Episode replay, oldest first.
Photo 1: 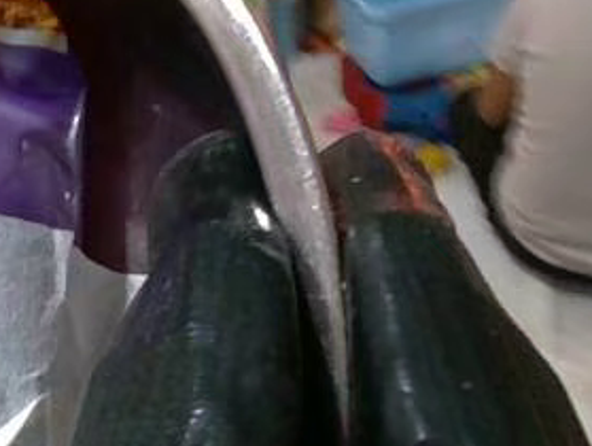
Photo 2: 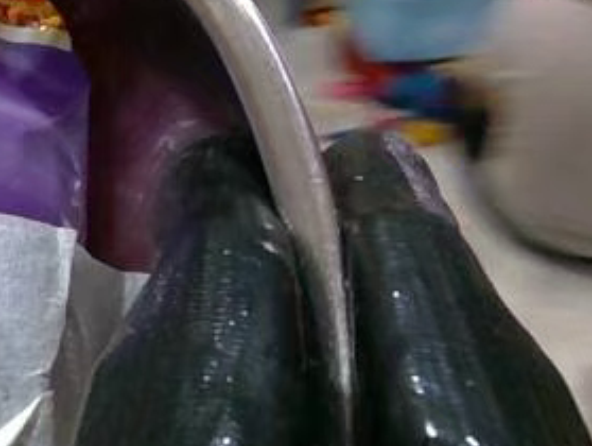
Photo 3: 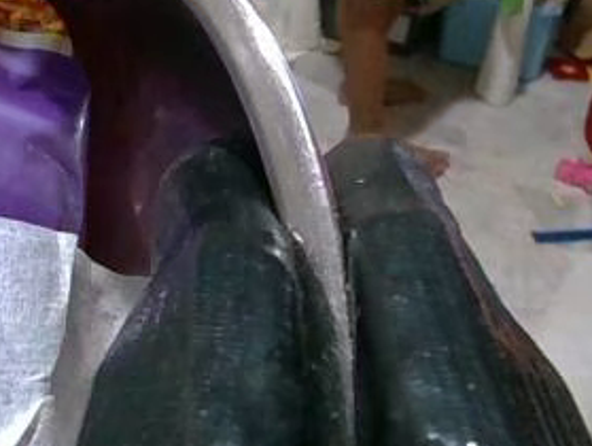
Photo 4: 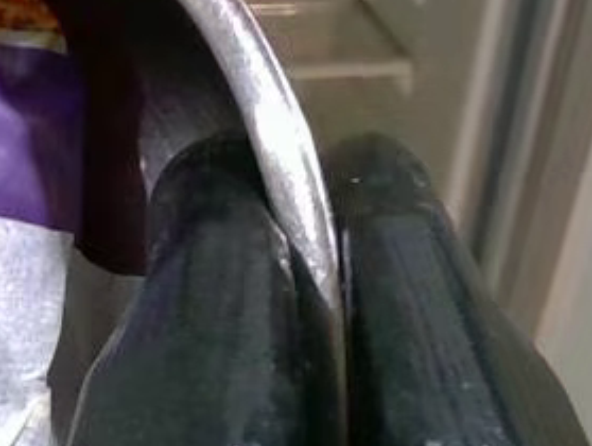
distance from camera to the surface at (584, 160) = 0.416 m.
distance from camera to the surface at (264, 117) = 0.080 m.
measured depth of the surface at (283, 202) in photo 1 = 0.076 m.
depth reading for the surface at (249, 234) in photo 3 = 0.072 m.
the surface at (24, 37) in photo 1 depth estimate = 0.121 m.
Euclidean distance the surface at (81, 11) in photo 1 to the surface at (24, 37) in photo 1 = 0.010 m.
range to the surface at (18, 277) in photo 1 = 0.106 m.
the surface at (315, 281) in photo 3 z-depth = 0.072 m.
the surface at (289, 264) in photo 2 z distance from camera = 0.070 m.
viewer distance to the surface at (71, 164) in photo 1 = 0.119 m.
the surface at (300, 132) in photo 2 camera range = 0.081 m.
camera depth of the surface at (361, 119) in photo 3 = 1.376 m.
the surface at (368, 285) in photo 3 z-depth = 0.070 m.
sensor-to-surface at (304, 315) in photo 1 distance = 0.071 m.
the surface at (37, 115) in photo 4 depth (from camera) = 0.113 m.
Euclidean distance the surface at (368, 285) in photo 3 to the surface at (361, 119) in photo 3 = 1.321 m.
